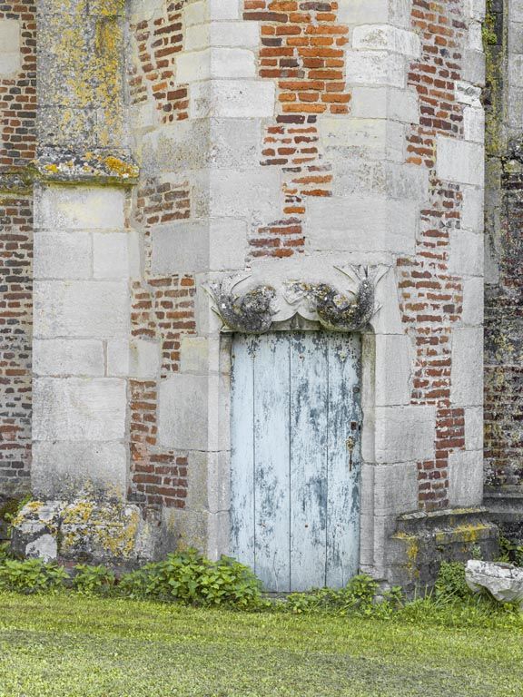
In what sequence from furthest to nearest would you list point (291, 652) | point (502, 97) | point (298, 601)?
1. point (502, 97)
2. point (298, 601)
3. point (291, 652)

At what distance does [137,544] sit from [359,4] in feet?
14.9

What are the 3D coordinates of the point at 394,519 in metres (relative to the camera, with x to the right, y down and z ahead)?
(1.03, 1.32, 8.23)

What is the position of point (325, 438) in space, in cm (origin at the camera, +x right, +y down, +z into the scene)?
(50, 71, 834)

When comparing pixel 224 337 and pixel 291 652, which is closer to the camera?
pixel 291 652

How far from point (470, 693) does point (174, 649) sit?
1790mm

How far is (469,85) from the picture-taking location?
29.1ft

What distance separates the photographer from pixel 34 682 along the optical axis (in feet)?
18.6

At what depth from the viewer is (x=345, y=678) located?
606cm

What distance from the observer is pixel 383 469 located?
26.8ft

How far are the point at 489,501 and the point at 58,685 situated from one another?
16.2ft

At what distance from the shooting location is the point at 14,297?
1009 cm

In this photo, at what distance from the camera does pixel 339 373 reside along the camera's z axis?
8328 mm

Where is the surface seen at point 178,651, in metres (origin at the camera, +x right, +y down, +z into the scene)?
(-0.50, 1.84, 6.46)

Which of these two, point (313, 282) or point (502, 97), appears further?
point (502, 97)

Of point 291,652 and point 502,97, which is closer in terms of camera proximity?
point 291,652

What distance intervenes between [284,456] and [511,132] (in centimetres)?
373

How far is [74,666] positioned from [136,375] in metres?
3.19

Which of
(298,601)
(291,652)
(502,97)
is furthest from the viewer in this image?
(502,97)

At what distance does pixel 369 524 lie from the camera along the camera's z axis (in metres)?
8.19

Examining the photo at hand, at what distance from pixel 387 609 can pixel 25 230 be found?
16.3 ft

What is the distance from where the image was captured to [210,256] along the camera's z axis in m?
8.16

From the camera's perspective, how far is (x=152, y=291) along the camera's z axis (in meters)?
8.68
